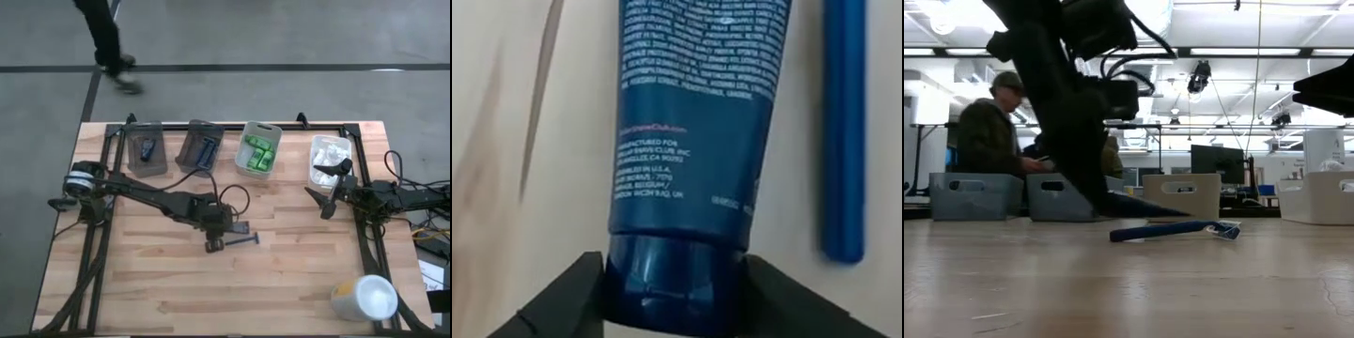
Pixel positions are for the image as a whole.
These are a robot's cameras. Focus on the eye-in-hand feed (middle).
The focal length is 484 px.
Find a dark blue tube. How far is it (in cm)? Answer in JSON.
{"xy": [697, 112], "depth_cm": 9.6}
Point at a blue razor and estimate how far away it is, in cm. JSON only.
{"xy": [843, 88], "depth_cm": 13.4}
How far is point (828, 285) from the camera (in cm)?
14.5
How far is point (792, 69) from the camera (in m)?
0.148
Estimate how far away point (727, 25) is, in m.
0.097
